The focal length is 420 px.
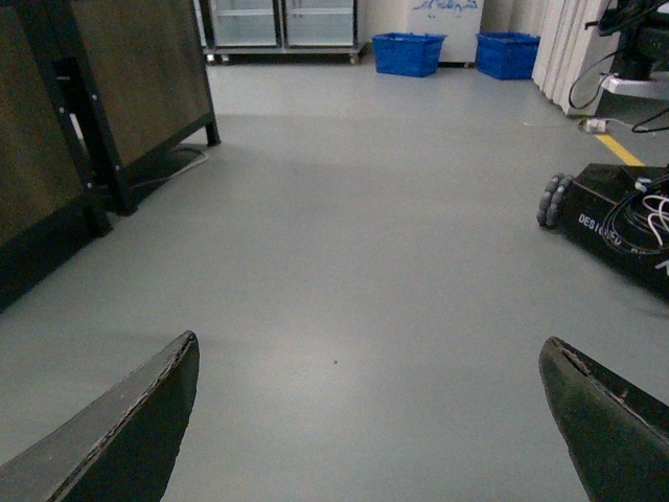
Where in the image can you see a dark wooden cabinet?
(106, 94)

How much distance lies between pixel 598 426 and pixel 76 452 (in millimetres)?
92

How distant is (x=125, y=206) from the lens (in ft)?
4.34

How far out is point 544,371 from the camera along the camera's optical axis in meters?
0.10

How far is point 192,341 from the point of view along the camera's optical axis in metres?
0.10

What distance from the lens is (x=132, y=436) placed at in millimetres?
71

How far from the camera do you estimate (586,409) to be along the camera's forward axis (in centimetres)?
8.3

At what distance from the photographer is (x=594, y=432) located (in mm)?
81

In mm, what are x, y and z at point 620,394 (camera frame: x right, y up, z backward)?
(53, -26, -76)

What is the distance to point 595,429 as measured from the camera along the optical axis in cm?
8.1

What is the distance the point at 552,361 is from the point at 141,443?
8.7cm

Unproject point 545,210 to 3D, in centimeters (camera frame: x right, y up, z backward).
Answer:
(59.8, 12.9, -117.9)

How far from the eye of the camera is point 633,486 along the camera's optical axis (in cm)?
7.3

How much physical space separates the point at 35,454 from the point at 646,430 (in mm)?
98
